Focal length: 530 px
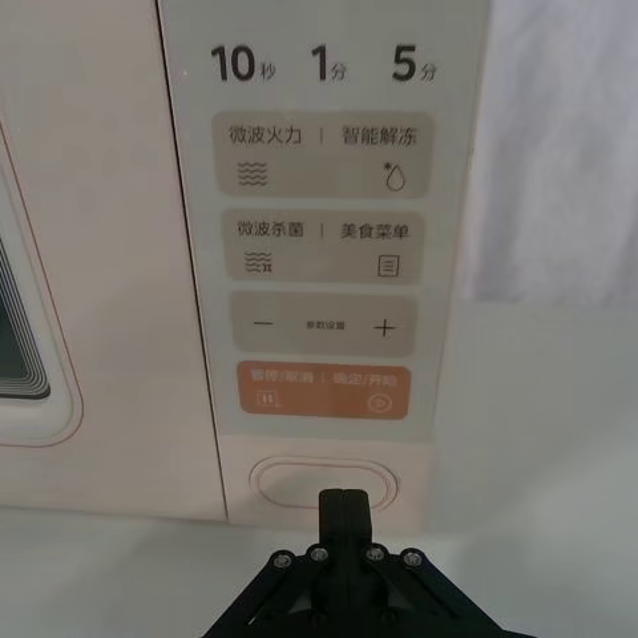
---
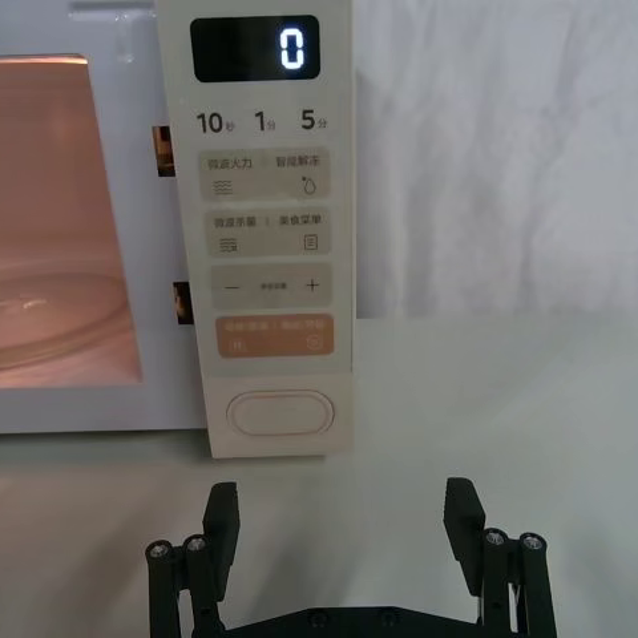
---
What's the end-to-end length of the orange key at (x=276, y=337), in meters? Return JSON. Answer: {"result_m": 0.058}
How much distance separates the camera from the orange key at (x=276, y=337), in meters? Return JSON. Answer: {"result_m": 0.261}
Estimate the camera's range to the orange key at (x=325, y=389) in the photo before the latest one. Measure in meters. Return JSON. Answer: {"result_m": 0.177}
